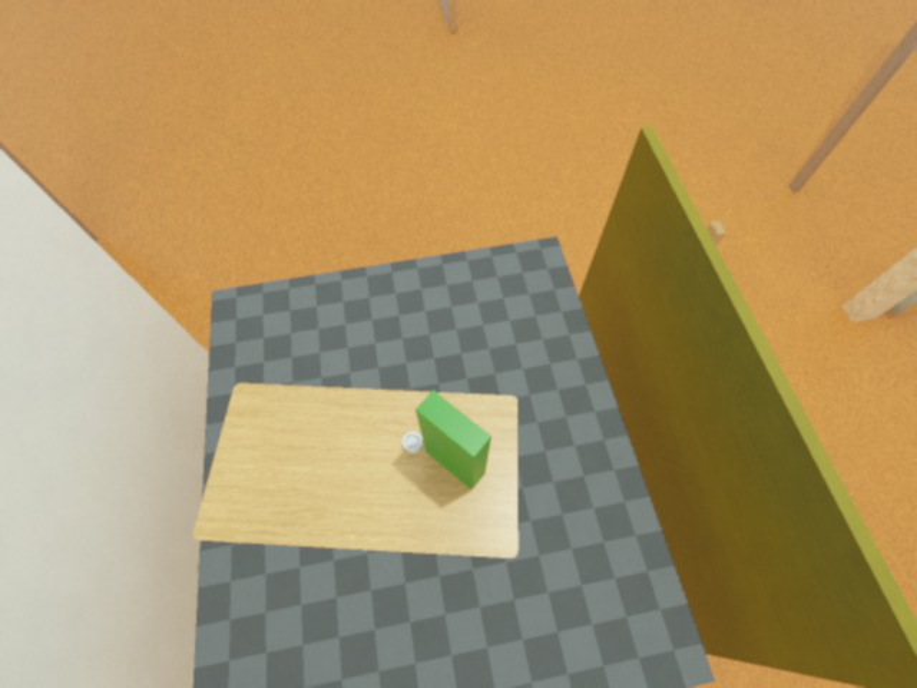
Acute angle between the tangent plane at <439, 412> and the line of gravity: 90 deg
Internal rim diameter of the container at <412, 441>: 30 millimeters
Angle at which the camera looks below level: 63 deg
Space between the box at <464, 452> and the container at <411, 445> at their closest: 11 millimeters
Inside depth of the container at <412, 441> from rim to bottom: 15 millimeters
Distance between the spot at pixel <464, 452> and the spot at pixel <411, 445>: 243 millimeters
